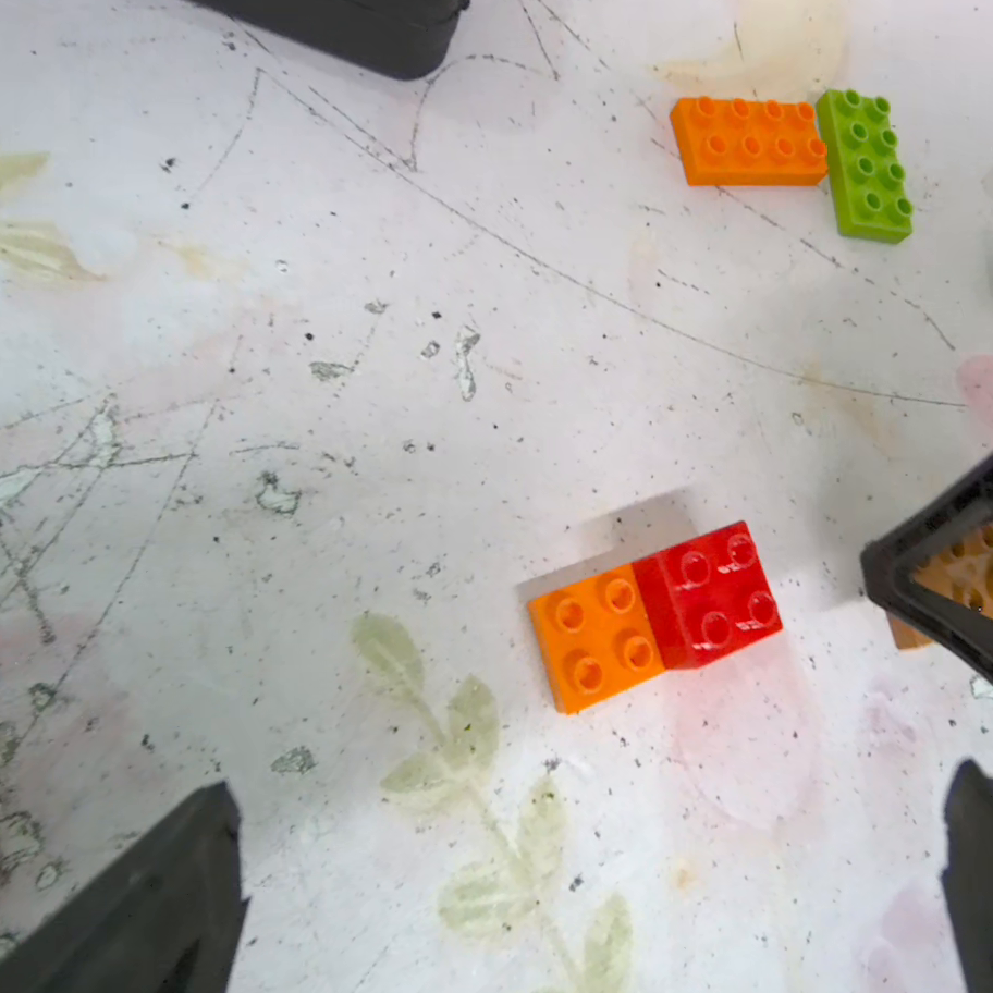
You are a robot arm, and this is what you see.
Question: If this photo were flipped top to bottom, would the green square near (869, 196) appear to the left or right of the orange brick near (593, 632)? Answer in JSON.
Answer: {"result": "right"}

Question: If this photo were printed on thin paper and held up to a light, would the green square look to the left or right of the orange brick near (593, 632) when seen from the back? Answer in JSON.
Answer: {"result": "left"}

